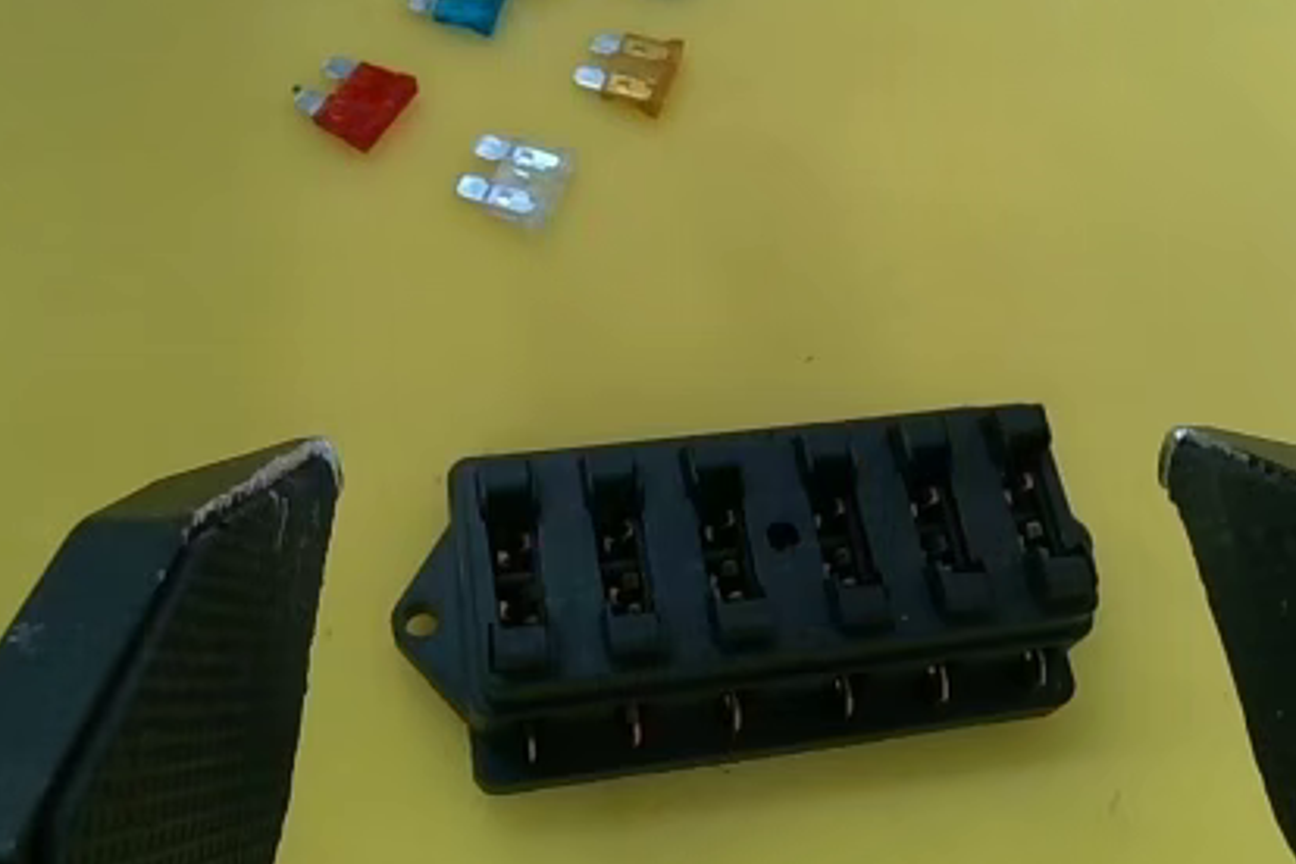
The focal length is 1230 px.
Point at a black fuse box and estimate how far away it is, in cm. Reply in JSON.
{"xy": [655, 605], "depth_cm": 16.8}
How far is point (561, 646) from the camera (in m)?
0.164
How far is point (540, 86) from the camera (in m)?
0.238
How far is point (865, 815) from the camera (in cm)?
17.9
